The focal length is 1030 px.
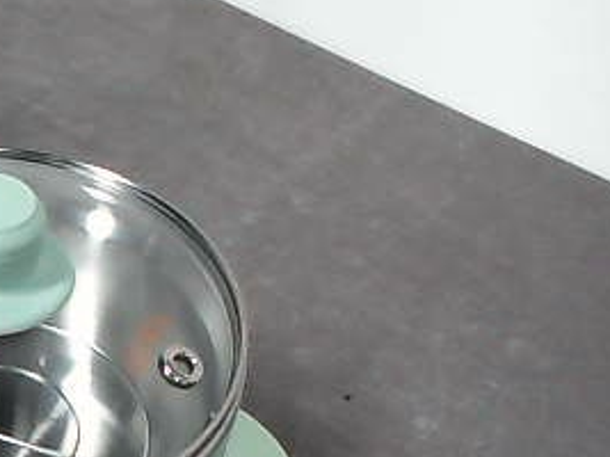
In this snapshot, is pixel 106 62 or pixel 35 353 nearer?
pixel 35 353

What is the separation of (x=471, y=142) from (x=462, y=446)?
27.6 cm

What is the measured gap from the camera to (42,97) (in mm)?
656

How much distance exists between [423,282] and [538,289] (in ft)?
0.233

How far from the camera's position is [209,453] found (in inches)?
11.39

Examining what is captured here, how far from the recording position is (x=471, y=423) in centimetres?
51.6

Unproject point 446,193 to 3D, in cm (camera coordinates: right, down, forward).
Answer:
(9.1, -2.3, 66.9)

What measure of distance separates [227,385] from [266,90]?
43.7 cm

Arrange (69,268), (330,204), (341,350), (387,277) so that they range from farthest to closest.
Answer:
(330,204) → (387,277) → (341,350) → (69,268)

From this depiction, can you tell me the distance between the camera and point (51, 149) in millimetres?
617

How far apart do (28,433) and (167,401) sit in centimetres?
4.5

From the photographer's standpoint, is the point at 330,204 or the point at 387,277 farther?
the point at 330,204

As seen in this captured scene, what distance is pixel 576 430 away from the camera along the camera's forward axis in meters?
0.527

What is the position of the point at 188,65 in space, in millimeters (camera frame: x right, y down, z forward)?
(-81, -113, 724)

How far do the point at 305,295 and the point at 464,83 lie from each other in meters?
0.248

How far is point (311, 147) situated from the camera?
67.7 centimetres

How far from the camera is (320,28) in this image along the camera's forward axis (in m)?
0.774

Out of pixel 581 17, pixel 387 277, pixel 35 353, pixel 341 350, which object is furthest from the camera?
pixel 581 17

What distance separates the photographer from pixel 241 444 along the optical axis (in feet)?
1.355

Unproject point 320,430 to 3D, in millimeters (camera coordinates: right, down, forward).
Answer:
(8, 98, 491)

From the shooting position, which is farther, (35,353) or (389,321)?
(389,321)

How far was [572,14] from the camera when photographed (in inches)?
26.70

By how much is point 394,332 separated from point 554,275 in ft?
0.414
